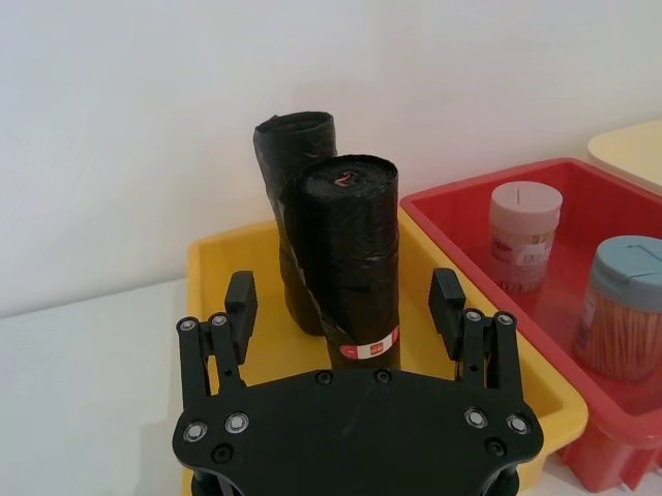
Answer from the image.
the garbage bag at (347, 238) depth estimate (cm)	18
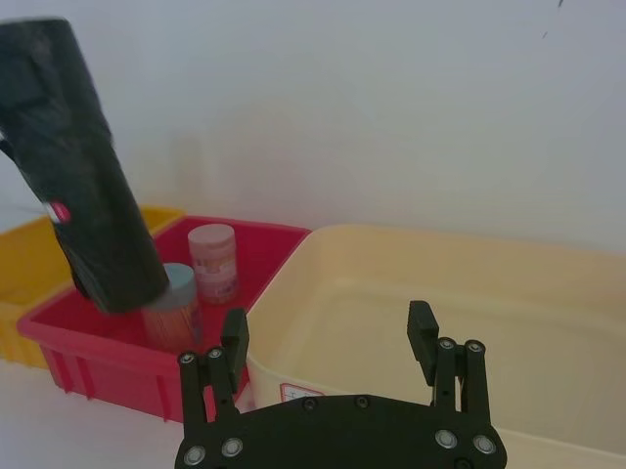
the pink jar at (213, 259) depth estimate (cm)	40
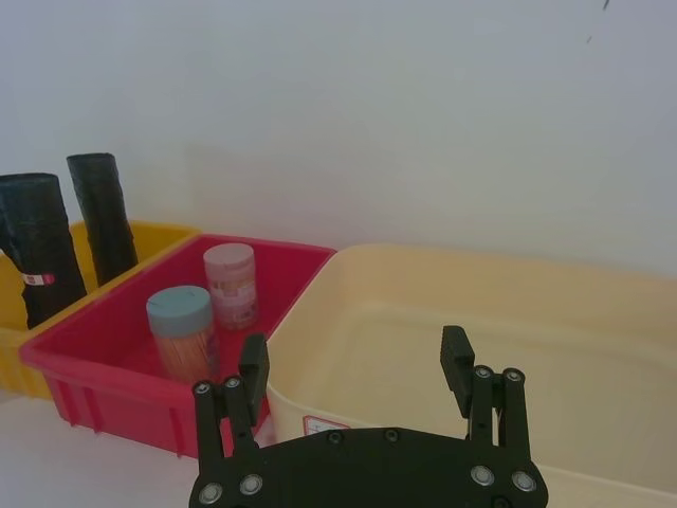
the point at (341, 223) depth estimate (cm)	50
